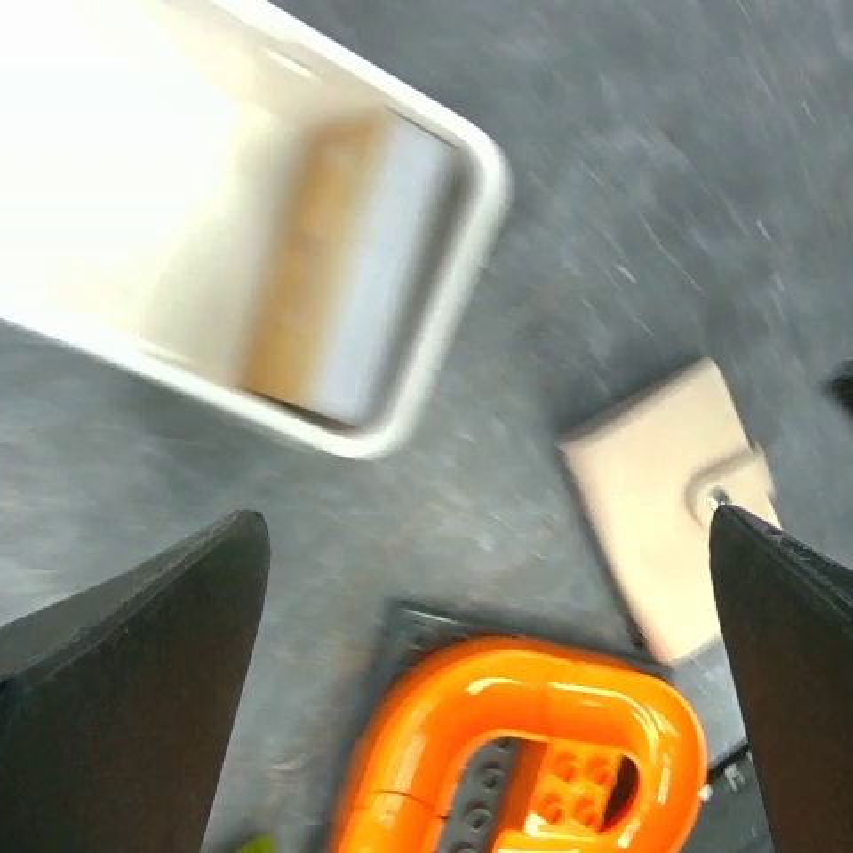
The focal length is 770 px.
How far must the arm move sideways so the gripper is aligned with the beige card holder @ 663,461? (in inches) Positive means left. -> -2.7
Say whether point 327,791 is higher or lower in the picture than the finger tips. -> lower
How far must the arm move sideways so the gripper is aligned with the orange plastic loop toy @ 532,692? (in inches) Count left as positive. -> -0.6
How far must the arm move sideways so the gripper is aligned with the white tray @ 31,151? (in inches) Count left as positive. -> 5.2
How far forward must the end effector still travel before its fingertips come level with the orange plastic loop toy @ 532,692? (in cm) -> 2.3
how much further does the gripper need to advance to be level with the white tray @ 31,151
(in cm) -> 12.3
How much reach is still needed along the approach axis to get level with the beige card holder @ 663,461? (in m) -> 0.098
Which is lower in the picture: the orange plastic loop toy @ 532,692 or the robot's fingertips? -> the orange plastic loop toy @ 532,692
